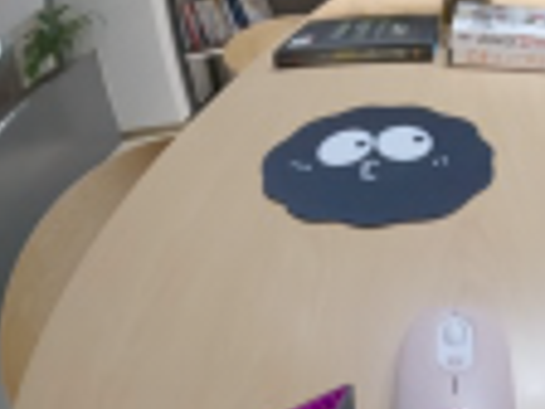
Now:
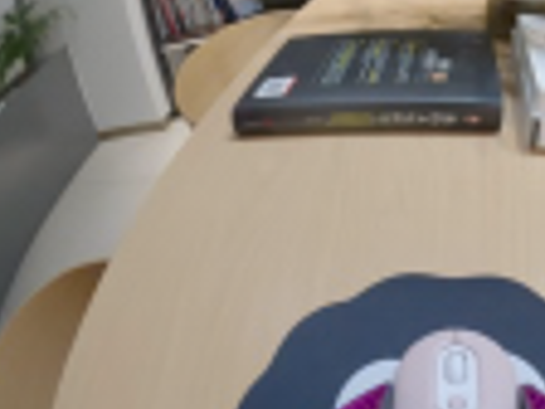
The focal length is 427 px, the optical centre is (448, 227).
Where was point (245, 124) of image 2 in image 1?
[281, 59]
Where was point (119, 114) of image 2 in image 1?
[142, 116]
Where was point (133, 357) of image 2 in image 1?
[207, 148]
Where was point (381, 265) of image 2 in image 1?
[354, 105]
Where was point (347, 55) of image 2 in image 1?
[346, 27]
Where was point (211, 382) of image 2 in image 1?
[256, 148]
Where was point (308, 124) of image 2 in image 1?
[320, 58]
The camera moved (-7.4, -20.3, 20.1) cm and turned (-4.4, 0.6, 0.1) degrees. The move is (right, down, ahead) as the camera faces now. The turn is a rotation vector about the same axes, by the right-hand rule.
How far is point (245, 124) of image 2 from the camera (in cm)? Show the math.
Same point in image 1: (281, 59)
Lens distortion: too large to triangulate
Depth ≈ 35.4 cm
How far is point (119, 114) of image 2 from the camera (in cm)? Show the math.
Same point in image 1: (142, 116)
Lens distortion: too large to triangulate
Depth ≈ 178.9 cm
